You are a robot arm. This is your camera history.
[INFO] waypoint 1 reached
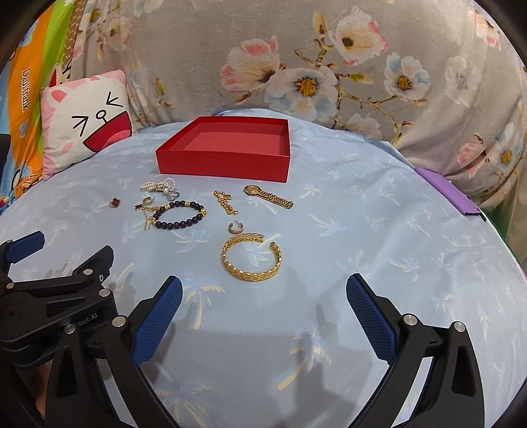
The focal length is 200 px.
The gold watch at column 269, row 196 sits 0.299 m from the camera.
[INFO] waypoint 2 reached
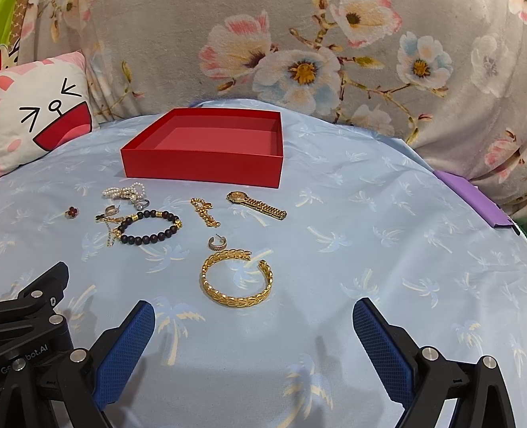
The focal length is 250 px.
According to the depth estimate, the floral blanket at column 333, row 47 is 0.476 m from the camera.
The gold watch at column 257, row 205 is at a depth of 0.302 m.
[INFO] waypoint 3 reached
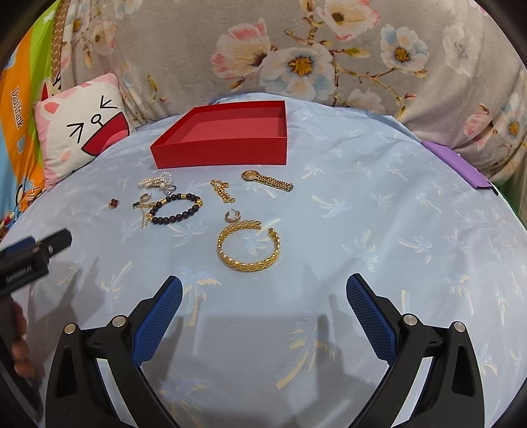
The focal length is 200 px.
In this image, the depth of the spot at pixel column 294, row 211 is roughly 0.233 m.
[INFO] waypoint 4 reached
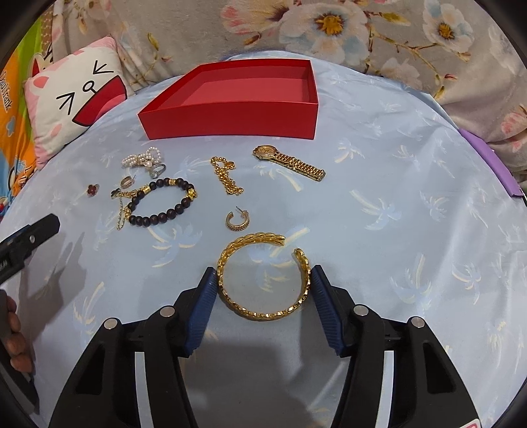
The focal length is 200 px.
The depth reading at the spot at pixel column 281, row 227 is 0.151 m.
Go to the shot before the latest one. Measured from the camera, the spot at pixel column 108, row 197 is 0.278 m away.
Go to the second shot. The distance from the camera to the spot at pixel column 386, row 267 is 0.229 m.
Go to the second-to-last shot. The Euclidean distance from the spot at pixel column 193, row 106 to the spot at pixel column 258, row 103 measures 0.265 m.
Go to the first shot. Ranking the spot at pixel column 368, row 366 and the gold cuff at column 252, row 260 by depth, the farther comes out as the gold cuff at column 252, row 260.
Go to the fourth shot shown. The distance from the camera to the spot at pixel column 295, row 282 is 0.124 m.
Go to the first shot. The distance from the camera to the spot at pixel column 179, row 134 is 0.399 m.
